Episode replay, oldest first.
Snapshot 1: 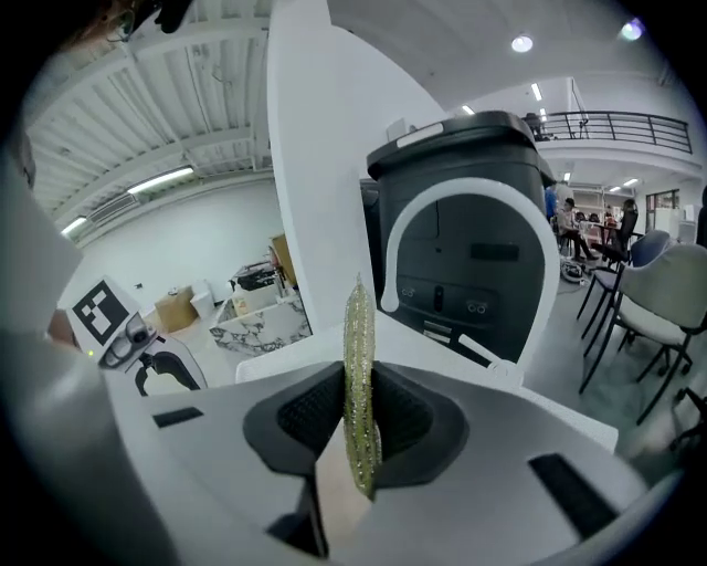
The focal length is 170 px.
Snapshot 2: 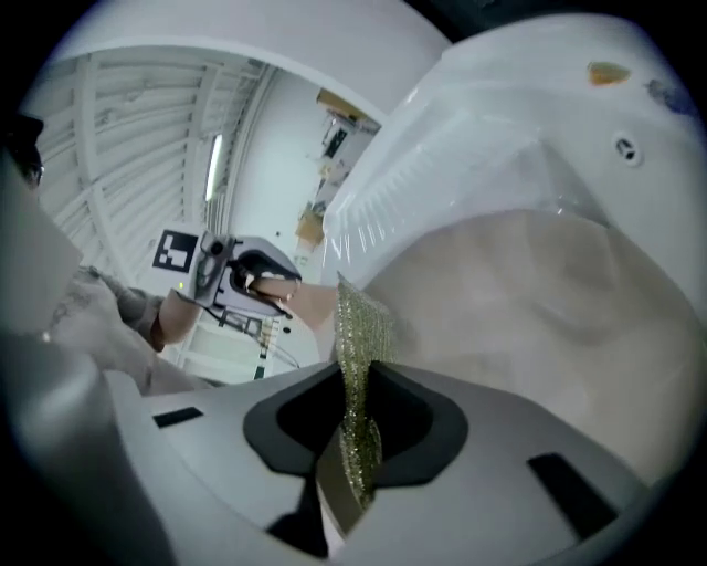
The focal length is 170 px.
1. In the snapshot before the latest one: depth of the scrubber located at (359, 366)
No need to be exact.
I'd estimate 94mm.
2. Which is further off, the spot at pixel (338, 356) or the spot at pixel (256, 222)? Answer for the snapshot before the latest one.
My answer is the spot at pixel (256, 222).
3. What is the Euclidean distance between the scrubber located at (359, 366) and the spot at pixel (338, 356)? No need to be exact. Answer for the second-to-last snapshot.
397mm or so.
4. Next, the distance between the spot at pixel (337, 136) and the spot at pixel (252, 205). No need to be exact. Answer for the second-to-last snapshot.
approx 3596mm
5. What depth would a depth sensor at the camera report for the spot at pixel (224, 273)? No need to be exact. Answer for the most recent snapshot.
It's 193mm away.
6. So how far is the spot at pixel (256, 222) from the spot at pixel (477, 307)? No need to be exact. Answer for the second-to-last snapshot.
That's roughly 3971mm.
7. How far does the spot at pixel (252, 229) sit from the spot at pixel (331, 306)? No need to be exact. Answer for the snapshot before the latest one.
About 3617mm.
